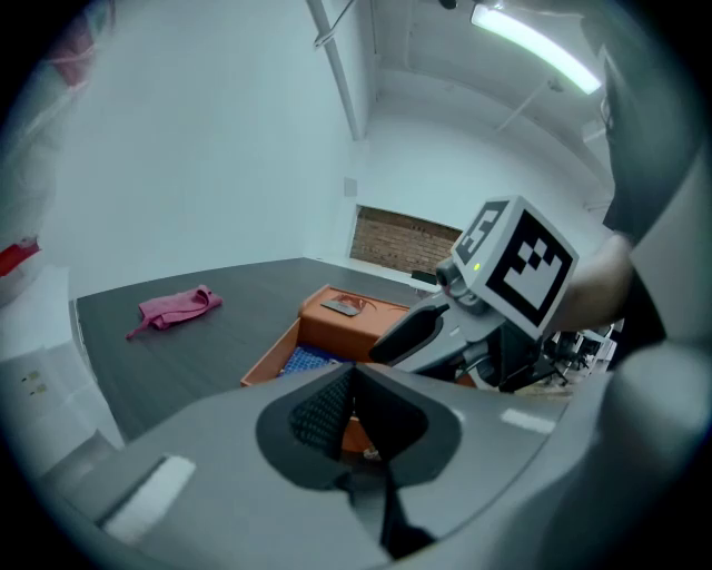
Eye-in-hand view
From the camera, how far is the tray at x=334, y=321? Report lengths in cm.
21.8
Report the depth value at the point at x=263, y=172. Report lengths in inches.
22.2
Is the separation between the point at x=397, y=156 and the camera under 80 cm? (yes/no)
No
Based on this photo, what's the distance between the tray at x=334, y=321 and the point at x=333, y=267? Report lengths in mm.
822
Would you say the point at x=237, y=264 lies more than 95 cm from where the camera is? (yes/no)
No
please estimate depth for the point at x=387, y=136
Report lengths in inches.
59.6
